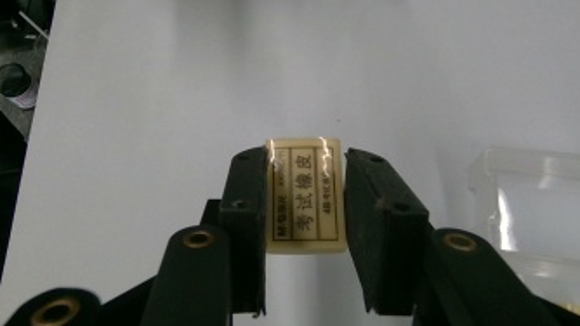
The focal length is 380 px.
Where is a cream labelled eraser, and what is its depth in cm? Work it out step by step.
Pixel: (306, 221)
Edges: (302, 140), (306, 252)
Apparent span = √((306 − 302)² + (252 − 140)²) = 112 px
Physical span ≈ 2.6 cm
Depth = focal length × physical span / apparent span = 380 × 2.6 / 112 = 8.8 cm
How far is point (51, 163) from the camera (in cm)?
19.2
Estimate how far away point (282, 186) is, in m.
0.088
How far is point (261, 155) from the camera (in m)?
0.092
